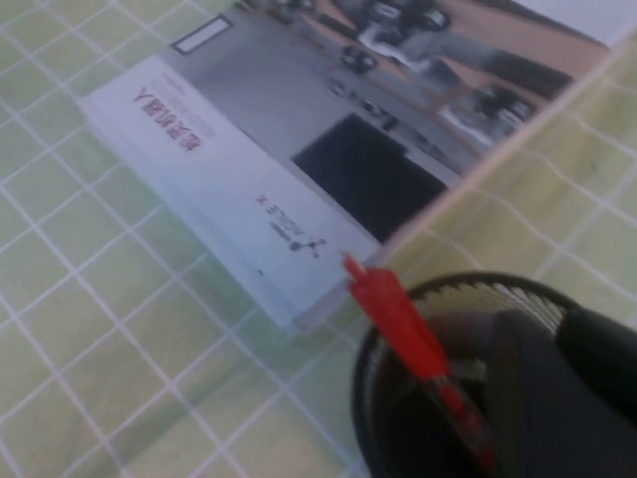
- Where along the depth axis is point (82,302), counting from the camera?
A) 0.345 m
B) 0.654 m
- A
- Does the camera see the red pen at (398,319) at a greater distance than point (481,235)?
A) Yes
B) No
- B
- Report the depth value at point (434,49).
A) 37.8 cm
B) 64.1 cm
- A
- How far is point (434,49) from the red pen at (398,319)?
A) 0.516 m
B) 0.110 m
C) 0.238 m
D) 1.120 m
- C
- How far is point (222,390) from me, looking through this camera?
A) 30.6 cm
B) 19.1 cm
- A
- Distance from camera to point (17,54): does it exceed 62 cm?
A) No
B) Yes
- A
